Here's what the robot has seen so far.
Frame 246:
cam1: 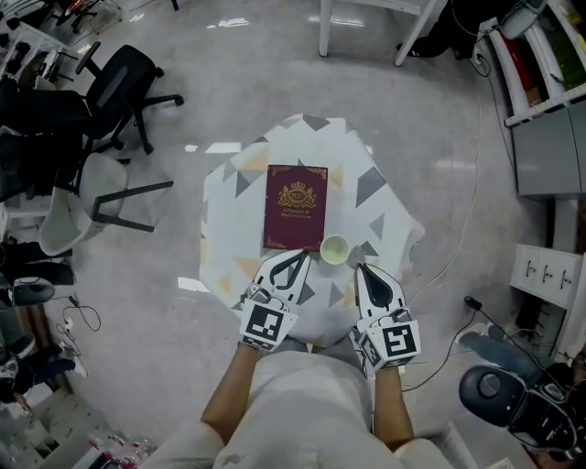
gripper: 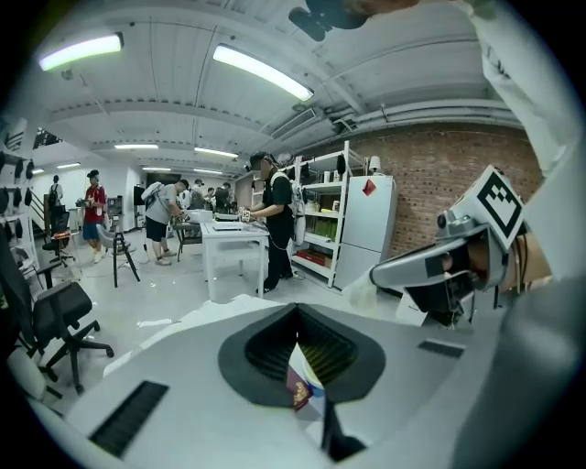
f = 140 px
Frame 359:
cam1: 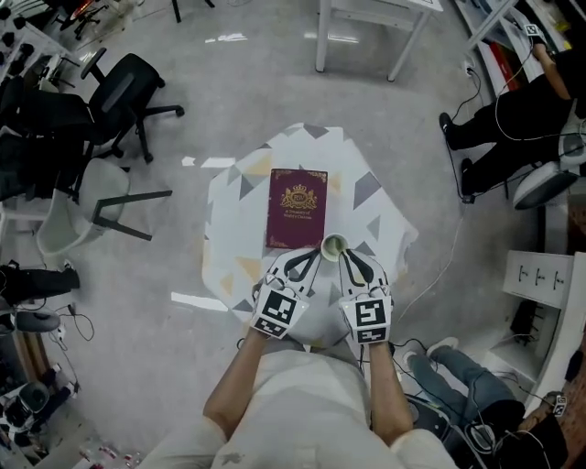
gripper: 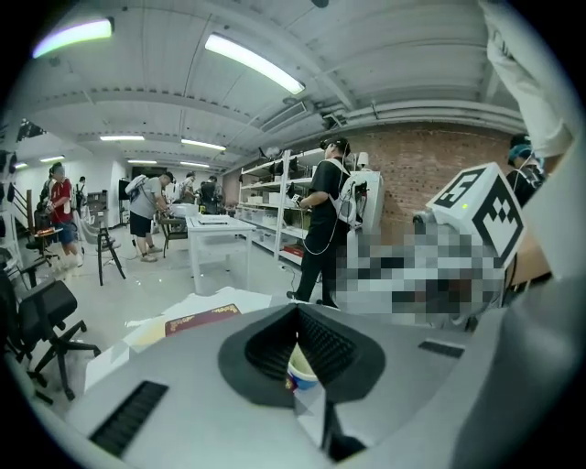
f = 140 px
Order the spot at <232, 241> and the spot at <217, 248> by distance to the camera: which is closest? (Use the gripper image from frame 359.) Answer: The spot at <217, 248>.
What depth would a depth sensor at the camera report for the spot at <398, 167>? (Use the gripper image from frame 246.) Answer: Approximately 5.2 feet.
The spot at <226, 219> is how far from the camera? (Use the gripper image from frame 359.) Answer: Approximately 4.1 feet.
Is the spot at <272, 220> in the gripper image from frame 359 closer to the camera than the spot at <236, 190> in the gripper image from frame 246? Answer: Yes.
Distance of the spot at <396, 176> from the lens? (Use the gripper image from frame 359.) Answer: Approximately 5.2 feet.
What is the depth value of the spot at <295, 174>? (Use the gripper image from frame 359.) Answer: Approximately 8.8 feet.
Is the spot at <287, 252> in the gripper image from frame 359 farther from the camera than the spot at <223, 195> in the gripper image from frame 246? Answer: No.
